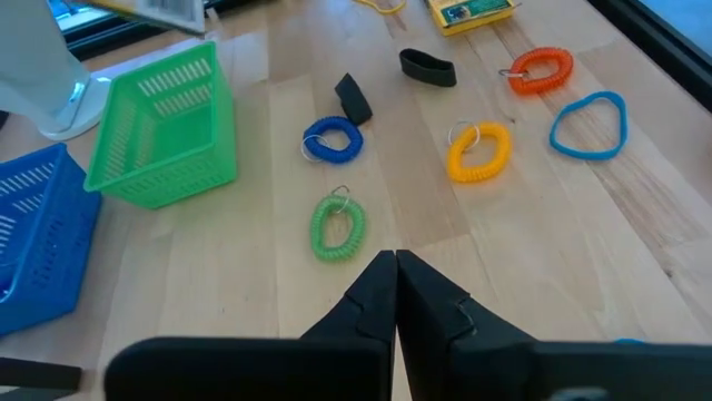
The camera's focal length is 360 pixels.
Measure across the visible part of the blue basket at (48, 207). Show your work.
True span: about 15.2 cm
Edges: (50, 146), (50, 319)
Span in the image = 319 - 146 = 173 px
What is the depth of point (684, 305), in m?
0.19
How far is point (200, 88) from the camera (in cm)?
38.2
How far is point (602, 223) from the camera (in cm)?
22.8
